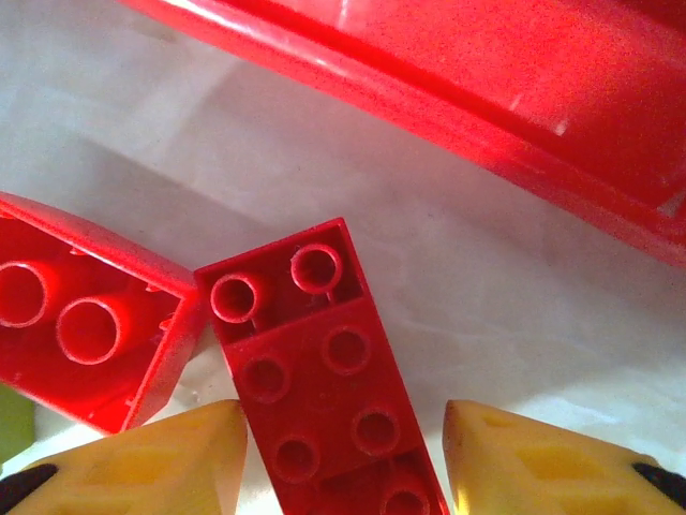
Guess how far point (x=384, y=216) is from the lens.
Answer:
0.100 m
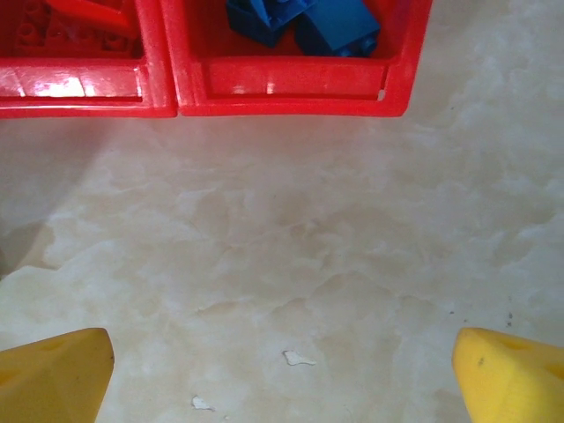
Guess how far point (x=71, y=163) is from the lens.
Answer:
0.201 m
